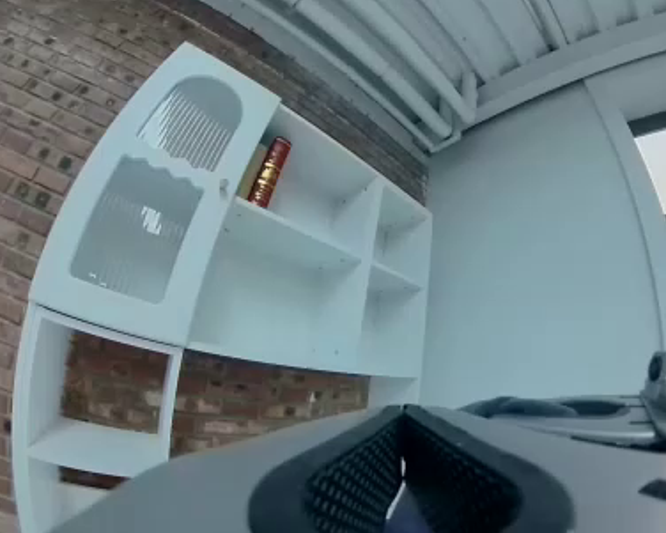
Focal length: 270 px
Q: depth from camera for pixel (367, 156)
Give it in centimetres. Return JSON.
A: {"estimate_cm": 134.7}
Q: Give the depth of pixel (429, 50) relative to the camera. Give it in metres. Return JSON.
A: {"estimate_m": 1.225}
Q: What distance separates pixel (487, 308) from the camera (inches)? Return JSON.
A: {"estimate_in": 38.6}
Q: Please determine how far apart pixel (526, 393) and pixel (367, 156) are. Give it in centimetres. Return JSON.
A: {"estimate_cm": 132.0}
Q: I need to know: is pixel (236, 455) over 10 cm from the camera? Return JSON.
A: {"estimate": false}
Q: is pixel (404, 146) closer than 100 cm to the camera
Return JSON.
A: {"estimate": false}
